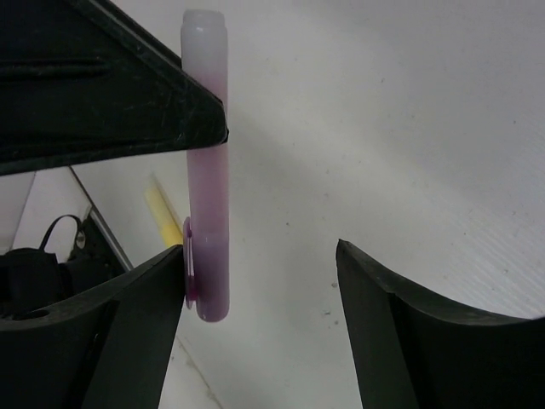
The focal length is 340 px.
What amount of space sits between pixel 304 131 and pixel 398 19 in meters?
0.114

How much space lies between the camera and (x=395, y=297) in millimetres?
84

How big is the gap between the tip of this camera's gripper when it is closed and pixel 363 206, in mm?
151

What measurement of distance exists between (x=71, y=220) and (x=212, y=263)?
21.03 inches

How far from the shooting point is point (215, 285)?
130mm

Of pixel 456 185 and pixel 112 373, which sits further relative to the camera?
pixel 456 185

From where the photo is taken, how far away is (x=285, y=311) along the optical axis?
1.055 feet

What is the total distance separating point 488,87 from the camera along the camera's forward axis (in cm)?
22.4

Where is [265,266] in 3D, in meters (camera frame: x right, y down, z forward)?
(-0.009, 0.059, 0.334)

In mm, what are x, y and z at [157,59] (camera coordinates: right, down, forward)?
(-31, -40, 90)

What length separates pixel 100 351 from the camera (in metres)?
0.074

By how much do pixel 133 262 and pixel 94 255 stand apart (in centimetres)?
8.1

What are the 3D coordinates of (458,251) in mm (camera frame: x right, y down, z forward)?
(131, 32, 237)

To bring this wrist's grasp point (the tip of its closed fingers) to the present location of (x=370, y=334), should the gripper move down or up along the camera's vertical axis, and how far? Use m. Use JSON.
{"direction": "down", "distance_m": 0.018}

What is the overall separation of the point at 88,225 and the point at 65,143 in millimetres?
491

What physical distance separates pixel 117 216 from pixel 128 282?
42.7cm

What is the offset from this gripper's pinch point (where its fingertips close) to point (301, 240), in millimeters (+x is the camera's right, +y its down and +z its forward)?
(31, 12, 161)

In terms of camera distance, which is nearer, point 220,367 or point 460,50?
point 460,50

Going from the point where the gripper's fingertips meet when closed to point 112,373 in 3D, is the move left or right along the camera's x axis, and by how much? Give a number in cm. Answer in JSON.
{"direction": "left", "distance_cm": 3.3}

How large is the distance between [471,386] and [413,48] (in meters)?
0.258

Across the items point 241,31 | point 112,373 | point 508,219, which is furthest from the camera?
point 241,31

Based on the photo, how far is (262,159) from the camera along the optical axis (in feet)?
1.096

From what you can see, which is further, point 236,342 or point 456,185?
point 236,342

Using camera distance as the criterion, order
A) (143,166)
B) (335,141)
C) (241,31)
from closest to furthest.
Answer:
(335,141)
(241,31)
(143,166)

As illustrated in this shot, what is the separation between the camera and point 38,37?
3.21 inches

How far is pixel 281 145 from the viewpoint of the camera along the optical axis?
0.321 m

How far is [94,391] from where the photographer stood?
7.2 cm
